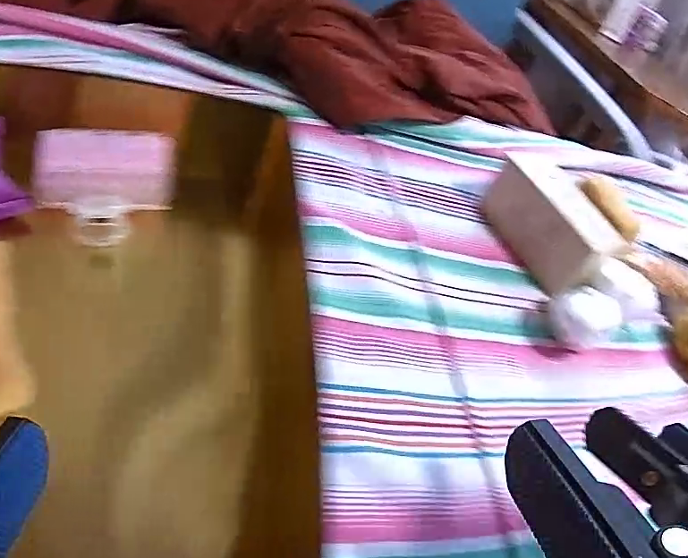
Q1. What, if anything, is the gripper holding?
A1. Nothing

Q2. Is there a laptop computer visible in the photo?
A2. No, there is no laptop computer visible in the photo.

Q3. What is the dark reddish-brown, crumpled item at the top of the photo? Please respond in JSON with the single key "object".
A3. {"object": "cloth"}

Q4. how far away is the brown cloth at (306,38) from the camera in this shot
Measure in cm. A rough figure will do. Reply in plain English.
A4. It's about 38 cm away.

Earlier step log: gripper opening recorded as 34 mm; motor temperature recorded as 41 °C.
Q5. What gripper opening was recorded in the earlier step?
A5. The gripper opening was recorded as 34 mm.

